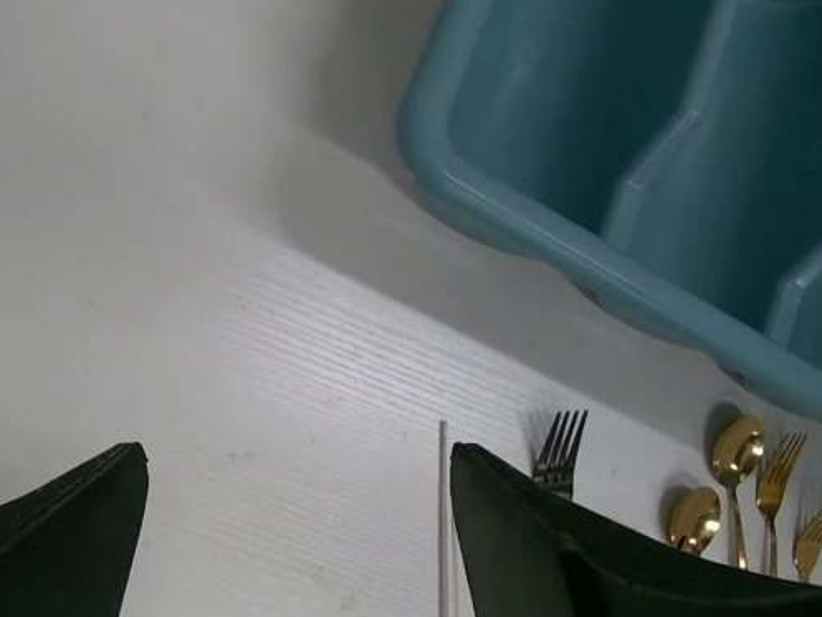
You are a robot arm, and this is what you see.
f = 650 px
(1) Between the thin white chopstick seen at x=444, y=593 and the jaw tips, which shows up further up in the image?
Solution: the jaw tips
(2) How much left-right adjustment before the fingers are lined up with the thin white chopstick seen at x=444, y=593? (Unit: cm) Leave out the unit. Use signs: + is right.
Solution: 7.3
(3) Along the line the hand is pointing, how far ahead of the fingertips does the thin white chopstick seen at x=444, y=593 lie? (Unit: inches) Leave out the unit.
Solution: 2.0
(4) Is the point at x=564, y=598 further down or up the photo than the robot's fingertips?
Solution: down
